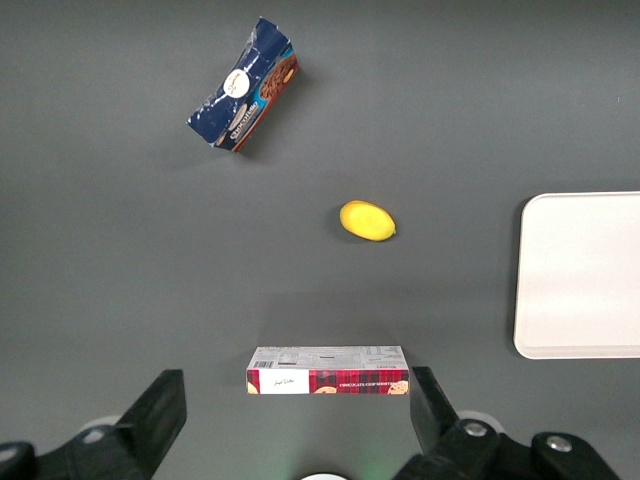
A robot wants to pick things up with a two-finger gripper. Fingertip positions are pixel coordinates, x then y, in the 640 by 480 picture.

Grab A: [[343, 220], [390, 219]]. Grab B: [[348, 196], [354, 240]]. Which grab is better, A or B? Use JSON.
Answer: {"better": "B", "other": "too_narrow"}

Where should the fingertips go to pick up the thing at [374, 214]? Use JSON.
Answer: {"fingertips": [[358, 241], [375, 198]]}

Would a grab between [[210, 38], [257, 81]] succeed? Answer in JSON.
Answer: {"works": false, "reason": "finger_hits_object"}

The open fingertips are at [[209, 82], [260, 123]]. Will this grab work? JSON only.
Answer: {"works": true}

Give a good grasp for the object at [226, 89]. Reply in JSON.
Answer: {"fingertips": [[221, 63], [272, 113]]}

